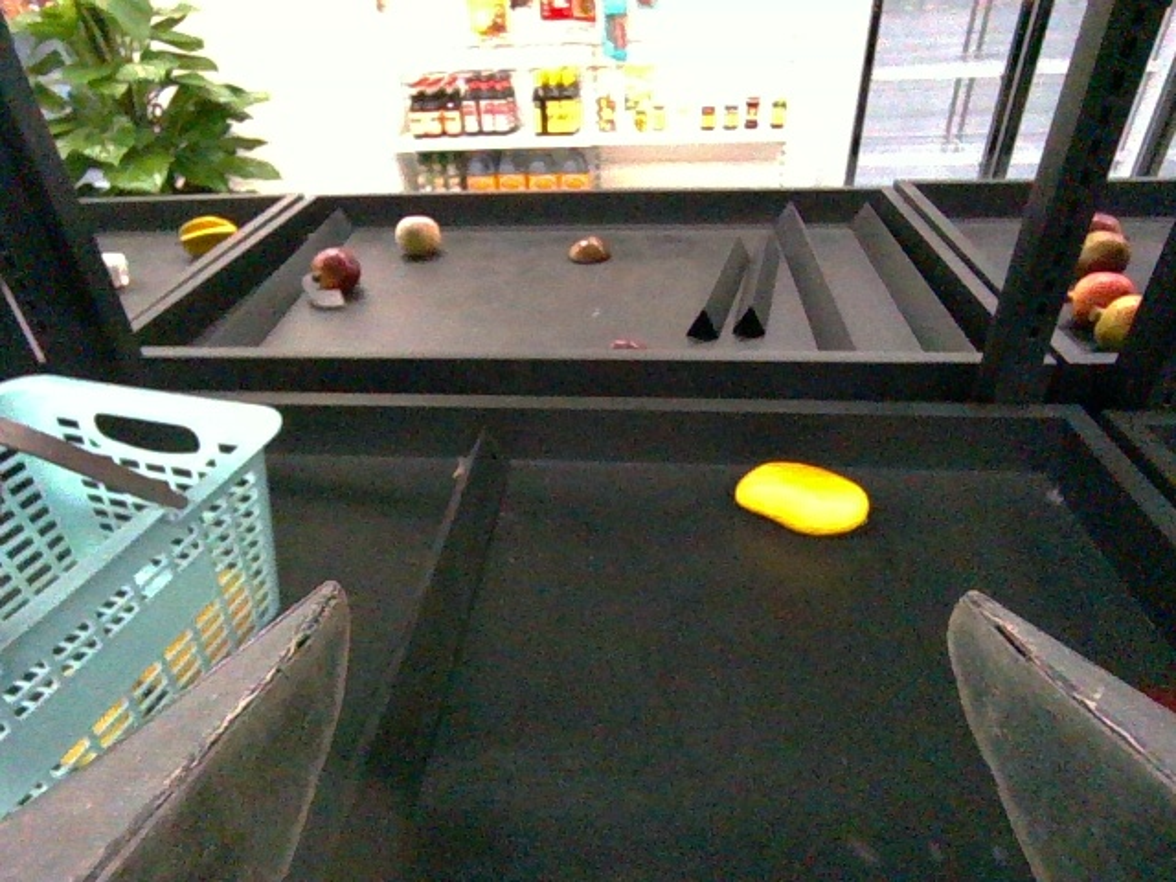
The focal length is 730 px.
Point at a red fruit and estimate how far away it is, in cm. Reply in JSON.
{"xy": [333, 267], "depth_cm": 124.5}
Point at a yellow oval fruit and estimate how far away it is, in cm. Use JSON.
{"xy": [811, 500], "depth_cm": 70.4}
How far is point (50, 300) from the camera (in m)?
0.800
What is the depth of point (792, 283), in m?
1.262
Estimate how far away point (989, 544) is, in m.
0.685
